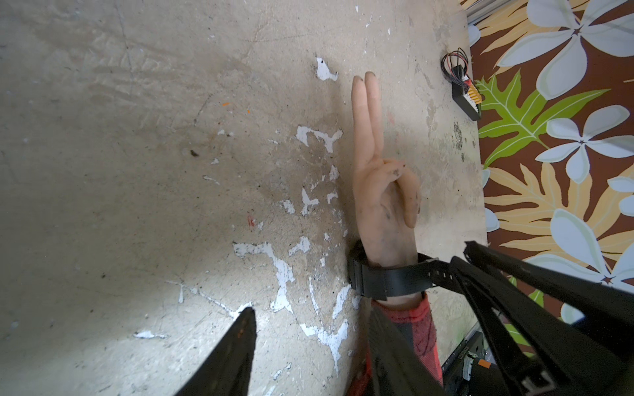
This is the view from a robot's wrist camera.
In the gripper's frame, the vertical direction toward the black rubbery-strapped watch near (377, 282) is down.
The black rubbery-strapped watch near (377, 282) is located 110 mm from the end effector's fingertips.
